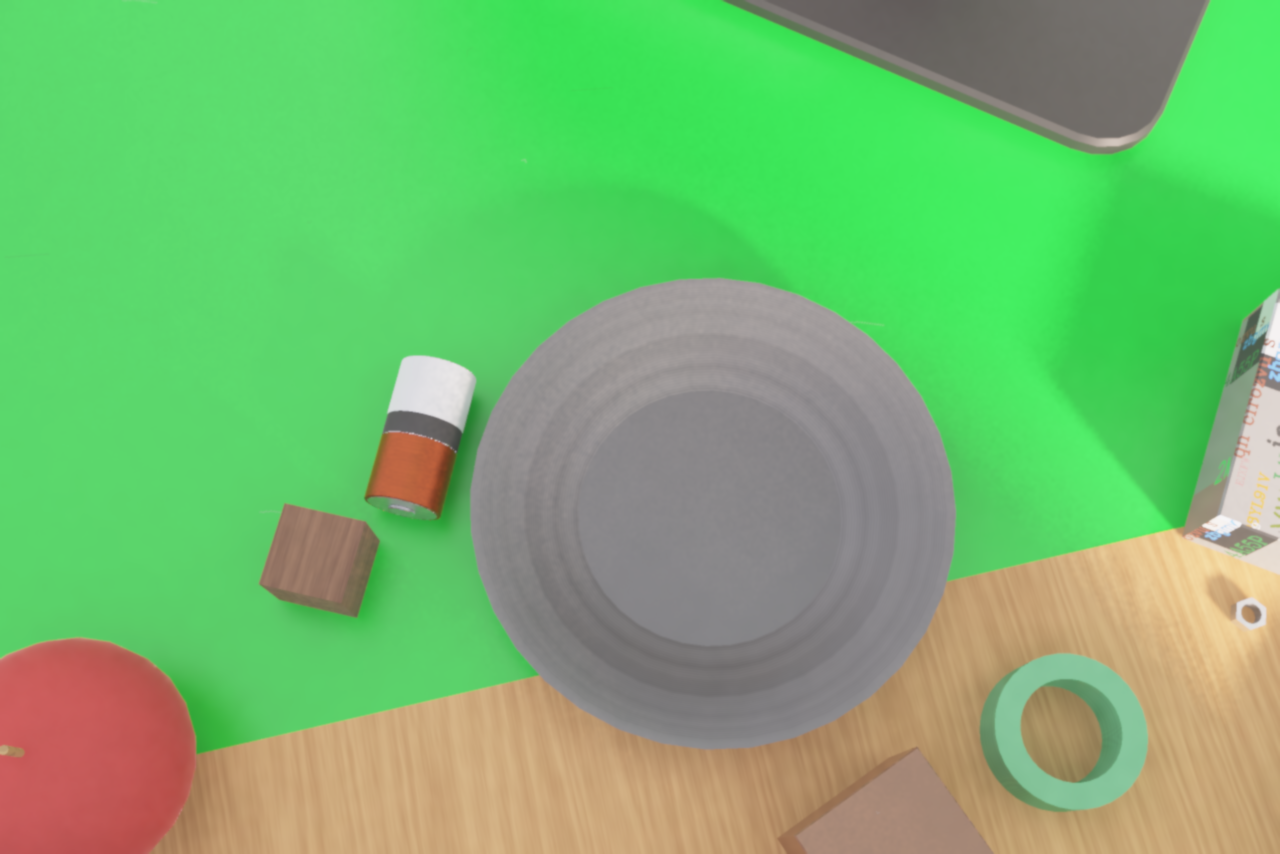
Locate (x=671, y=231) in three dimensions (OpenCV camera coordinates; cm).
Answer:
(1.2, -7.2, 49.3)

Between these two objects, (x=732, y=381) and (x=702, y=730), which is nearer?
(x=702, y=730)

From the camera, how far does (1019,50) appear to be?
0.51m

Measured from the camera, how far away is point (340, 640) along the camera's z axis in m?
0.45

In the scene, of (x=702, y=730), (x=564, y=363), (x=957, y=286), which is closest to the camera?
(x=702, y=730)

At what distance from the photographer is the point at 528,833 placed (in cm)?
42.7

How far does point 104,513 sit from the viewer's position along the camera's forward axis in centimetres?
45.7

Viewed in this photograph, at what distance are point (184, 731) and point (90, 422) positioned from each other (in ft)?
0.42

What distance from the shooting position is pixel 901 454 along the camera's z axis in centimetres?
45.1

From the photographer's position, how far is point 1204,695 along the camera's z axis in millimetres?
443

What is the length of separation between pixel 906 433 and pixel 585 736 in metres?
0.15

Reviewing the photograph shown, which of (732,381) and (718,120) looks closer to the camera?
(732,381)

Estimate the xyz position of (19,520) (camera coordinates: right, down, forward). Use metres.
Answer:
(-0.211, 0.032, 0.456)

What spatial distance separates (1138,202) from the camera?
0.50 meters

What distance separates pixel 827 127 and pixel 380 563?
231 mm

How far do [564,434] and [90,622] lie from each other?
0.17 m

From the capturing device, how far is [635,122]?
50.7cm
